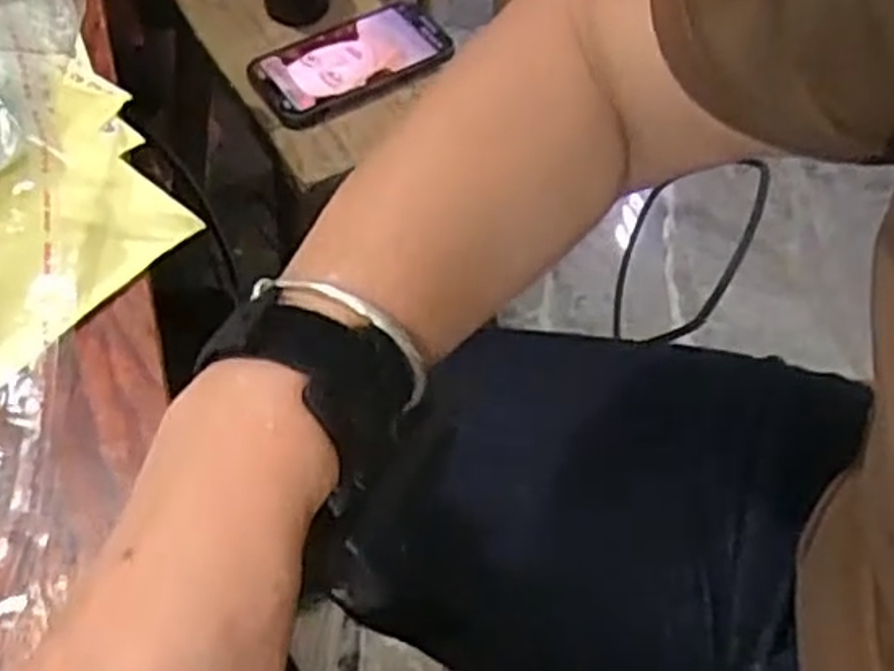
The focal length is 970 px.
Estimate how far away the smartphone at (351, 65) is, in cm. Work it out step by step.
Opposite edges: (264, 102), (438, 25)
Real size across the view ~ 15.8 cm
Size in pixels = sqrt((438 - 264)**2 + (102 - 25)**2) = 190 px
Depth = focal length * real size / size in pixels = 970 * 15.8 / 190 = 80.7 cm
